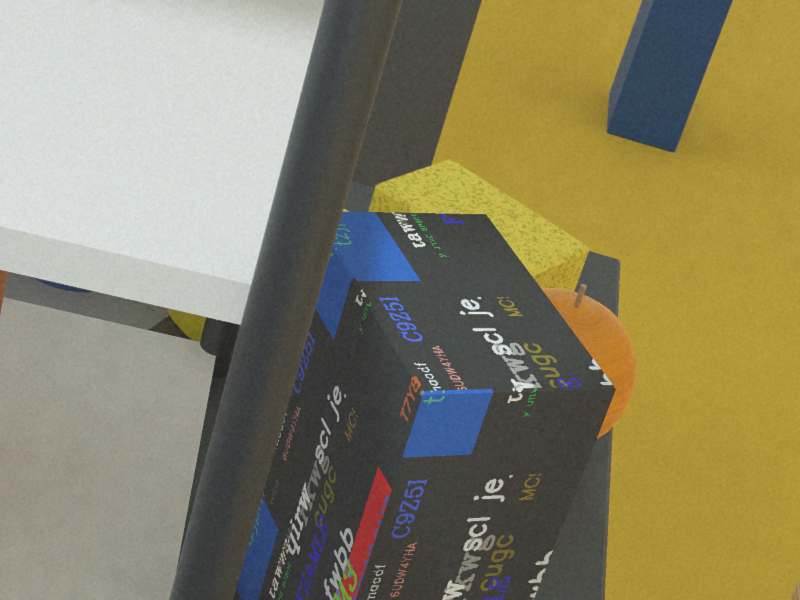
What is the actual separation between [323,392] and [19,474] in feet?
0.46

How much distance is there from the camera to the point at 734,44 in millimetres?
3749

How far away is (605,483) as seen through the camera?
0.78 meters

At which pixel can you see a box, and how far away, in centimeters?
(425, 423), 53.7 centimeters

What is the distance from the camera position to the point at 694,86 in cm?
318.4

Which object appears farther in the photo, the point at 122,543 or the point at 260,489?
the point at 122,543

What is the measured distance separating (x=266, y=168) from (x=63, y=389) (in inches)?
11.50

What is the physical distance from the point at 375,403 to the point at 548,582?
0.610ft

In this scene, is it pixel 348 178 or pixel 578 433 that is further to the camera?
pixel 578 433

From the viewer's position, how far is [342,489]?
0.58m

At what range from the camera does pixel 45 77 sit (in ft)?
1.51

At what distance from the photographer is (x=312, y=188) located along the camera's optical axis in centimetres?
38.5

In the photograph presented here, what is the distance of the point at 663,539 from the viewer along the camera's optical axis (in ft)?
7.60

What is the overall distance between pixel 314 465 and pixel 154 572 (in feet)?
0.28

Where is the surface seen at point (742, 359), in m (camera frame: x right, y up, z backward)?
(0.490, -0.085, -2.730)

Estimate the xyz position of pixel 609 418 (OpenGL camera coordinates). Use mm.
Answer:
(84, -47, -764)

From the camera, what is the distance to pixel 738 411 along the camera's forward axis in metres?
2.61

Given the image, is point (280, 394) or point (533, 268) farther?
point (533, 268)
